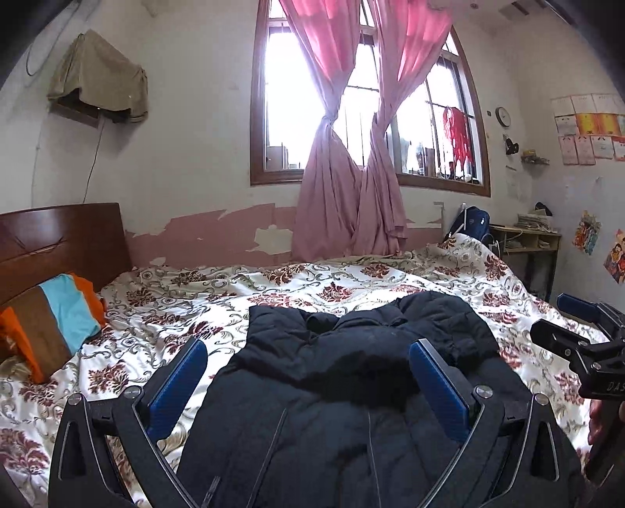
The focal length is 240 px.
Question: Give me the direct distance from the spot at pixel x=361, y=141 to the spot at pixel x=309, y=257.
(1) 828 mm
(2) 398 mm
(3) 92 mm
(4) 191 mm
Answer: 1

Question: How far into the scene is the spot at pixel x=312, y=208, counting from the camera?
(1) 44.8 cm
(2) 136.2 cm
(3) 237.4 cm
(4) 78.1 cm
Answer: 2

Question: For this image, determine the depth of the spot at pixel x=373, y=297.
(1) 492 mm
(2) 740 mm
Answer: 2

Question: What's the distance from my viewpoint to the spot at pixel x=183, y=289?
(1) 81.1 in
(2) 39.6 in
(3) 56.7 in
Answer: 2

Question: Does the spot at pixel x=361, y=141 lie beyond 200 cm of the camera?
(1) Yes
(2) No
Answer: 2

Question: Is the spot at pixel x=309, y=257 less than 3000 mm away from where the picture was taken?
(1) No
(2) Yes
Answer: 2

